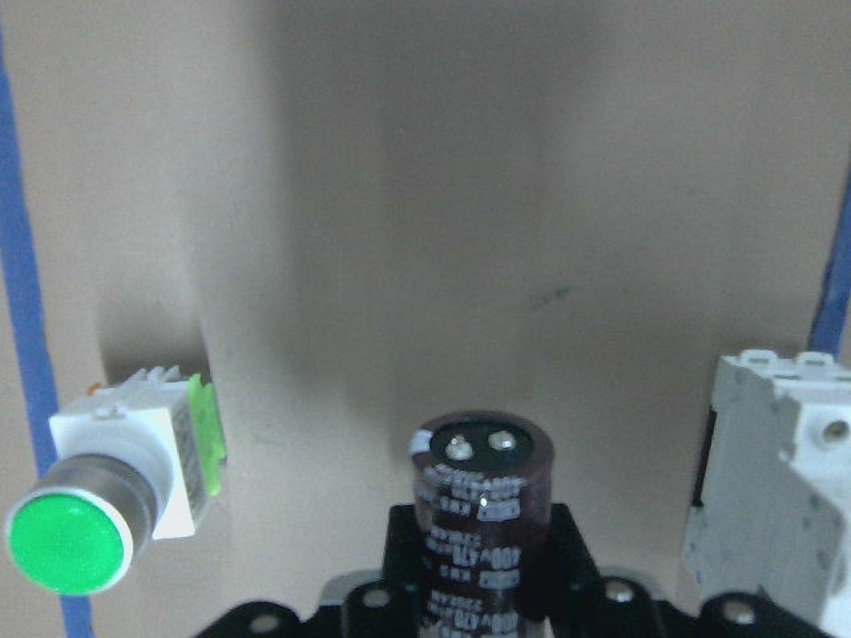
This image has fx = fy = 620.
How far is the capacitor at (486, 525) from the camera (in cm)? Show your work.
Actual span ≈ 2.8 cm
Endpoints: (418, 525), (548, 525)
Span in the image = 548 − 418 = 130 px
Distance = focal length × actual span / span in the image = 620 × 2.8 / 130 = 13.4 cm
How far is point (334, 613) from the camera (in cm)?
11.1
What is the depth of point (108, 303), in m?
0.181
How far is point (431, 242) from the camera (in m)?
0.180
